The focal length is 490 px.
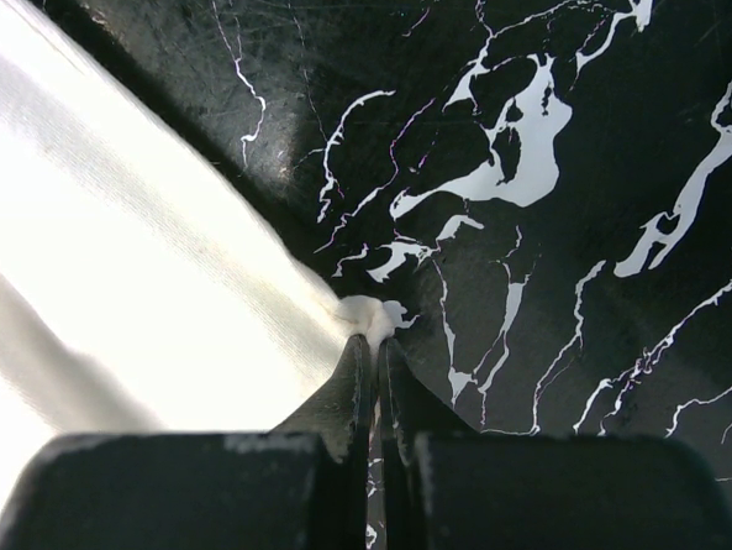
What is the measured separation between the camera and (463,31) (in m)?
0.124

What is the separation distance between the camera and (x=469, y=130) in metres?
0.132

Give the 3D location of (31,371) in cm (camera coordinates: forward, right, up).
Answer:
(14.3, -9.8, -2.8)

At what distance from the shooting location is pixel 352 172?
134 mm

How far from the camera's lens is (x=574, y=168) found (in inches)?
5.40

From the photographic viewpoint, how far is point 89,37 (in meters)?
0.120

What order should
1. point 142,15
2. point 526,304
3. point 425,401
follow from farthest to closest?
point 526,304 > point 142,15 > point 425,401

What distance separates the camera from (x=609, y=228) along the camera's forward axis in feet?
0.472

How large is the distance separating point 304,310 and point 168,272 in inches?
1.54

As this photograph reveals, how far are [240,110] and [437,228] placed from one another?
6.2 cm

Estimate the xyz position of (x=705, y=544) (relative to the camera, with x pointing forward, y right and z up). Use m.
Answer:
(0.028, 0.021, -0.016)

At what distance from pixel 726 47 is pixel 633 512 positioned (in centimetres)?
14.9

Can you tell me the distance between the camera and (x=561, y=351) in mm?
157

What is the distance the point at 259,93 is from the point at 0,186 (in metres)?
0.070

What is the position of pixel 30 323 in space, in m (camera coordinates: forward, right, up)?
(0.139, -0.096, -0.014)

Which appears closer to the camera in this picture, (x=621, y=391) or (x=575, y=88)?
(x=575, y=88)

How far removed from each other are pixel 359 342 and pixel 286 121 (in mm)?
62

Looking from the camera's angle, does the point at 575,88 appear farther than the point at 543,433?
No

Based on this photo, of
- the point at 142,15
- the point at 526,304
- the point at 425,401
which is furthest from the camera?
the point at 526,304

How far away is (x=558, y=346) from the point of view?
0.514ft

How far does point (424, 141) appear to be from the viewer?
0.132m

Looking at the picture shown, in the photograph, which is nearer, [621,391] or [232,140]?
[232,140]

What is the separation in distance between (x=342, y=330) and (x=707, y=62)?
0.127 metres
